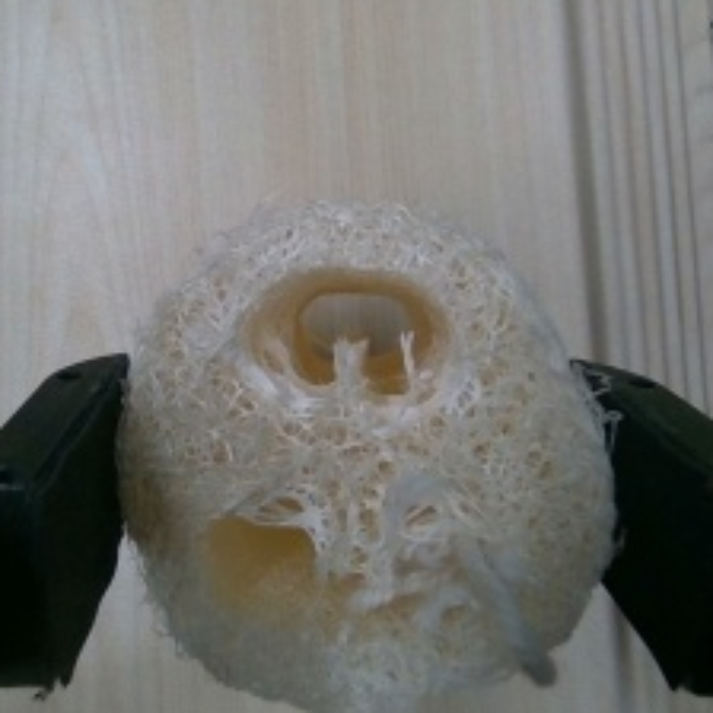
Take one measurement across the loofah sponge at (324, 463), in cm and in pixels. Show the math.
Real span ≈ 5.8 cm
Edge pixels: (122, 497), (596, 418)
Span in pixels = √((596 - 122)² + (497 - 418)²) = 481 px
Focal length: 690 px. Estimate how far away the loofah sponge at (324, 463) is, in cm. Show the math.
Depth = focal length · real span / span in pixels = 690 · 5.8 / 481 = 8.3 cm
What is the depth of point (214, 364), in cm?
8.2
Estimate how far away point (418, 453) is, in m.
0.08
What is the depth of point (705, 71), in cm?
18.0
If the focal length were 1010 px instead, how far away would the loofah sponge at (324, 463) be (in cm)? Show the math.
Depth = focal length · real span / span in pixels = 1010 · 5.8 / 481 = 12.2 cm
